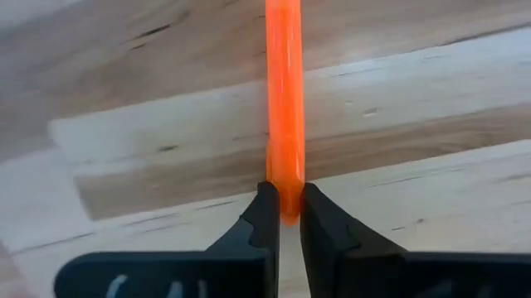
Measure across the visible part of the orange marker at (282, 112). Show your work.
Physical size ≈ 1.1 cm
Edge pixels: (268, 112), (304, 112)
Apparent size = 304 - 268 = 36 px
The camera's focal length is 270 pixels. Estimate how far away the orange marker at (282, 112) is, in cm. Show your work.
Distance from the camera = focal length * physical size / apparent size = 270 * 1.1 / 36 = 8.2 cm
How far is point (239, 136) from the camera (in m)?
0.089
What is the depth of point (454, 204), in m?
0.098
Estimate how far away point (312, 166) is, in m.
0.093
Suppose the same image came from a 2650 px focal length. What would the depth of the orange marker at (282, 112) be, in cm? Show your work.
Distance from the camera = focal length * physical size / apparent size = 2650 * 1.1 / 36 = 81.0 cm
